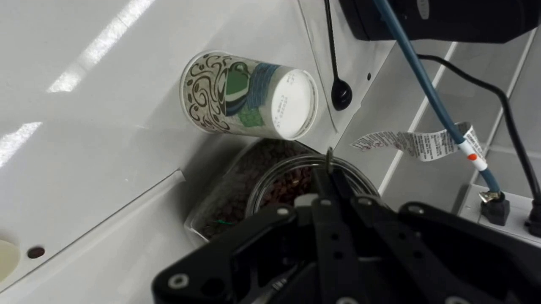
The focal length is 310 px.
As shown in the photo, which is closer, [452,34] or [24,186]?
[24,186]

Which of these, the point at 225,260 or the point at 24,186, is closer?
the point at 225,260

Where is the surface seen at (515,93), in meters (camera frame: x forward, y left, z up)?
(0.449, -0.350, 0.089)

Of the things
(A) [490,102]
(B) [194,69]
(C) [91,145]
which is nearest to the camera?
(C) [91,145]

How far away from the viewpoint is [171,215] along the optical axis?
0.331 meters

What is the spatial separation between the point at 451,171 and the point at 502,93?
118 millimetres

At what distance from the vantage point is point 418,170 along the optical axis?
0.459m

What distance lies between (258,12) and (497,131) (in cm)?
36.2

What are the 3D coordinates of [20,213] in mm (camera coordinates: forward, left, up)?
(234, 191, -45)

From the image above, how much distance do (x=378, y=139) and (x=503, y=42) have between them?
0.185 meters

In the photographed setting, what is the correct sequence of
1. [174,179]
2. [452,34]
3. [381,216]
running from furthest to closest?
[452,34] > [174,179] > [381,216]

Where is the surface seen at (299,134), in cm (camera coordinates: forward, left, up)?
(27.8, -2.4, 1.8)

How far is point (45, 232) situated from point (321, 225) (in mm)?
250

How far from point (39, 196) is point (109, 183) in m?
0.051

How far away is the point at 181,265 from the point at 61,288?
24.9 cm

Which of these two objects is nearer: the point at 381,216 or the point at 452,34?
the point at 381,216

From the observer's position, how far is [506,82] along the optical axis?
0.463 metres

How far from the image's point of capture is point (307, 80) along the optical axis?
0.268m

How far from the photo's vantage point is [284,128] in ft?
0.849

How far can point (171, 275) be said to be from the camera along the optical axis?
0.088m

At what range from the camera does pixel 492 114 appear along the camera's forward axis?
447 millimetres

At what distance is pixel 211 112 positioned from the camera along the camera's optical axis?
0.288m

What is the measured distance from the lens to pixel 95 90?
0.251m
